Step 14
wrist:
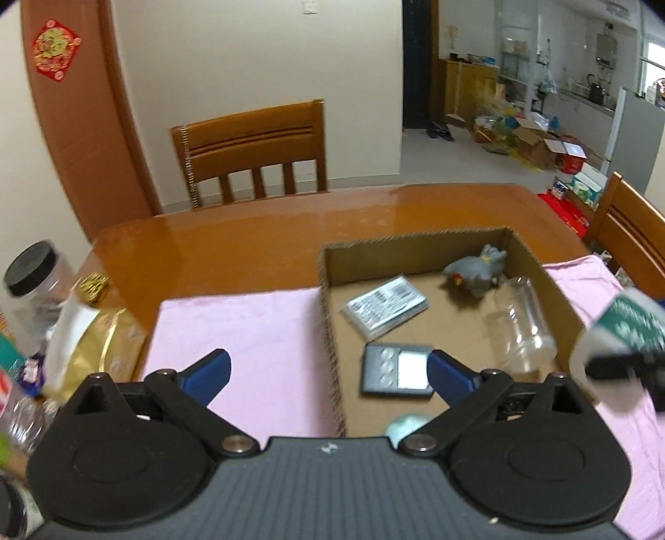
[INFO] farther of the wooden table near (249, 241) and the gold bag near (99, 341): the wooden table
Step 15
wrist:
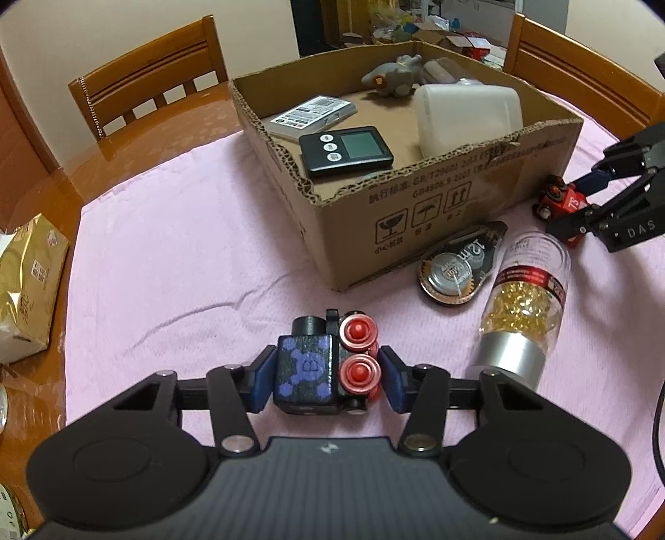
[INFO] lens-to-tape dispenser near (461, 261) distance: 0.180 metres
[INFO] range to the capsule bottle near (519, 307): 0.130 metres
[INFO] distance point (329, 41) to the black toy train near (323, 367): 4.082 metres
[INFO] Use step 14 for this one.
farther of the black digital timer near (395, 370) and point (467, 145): point (467, 145)
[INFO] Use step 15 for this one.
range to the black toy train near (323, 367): 0.130 metres
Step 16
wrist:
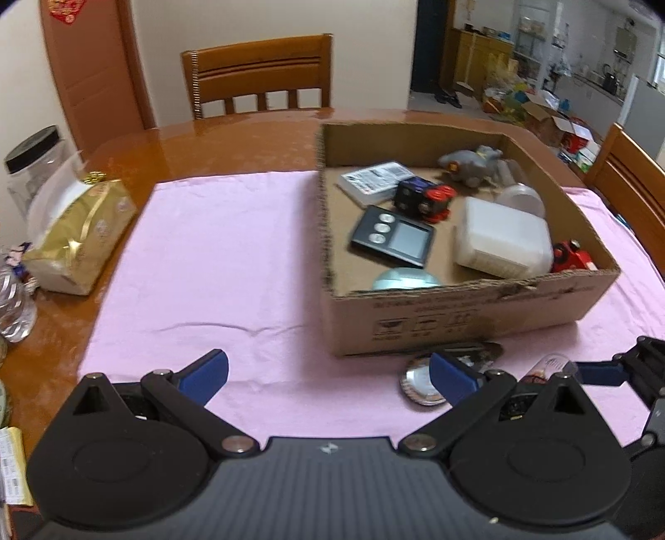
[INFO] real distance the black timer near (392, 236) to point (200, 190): 0.245 metres
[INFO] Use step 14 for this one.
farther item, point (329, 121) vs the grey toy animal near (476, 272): point (329, 121)
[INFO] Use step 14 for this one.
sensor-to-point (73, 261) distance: 1.050 metres
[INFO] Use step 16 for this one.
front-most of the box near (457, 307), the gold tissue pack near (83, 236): the box
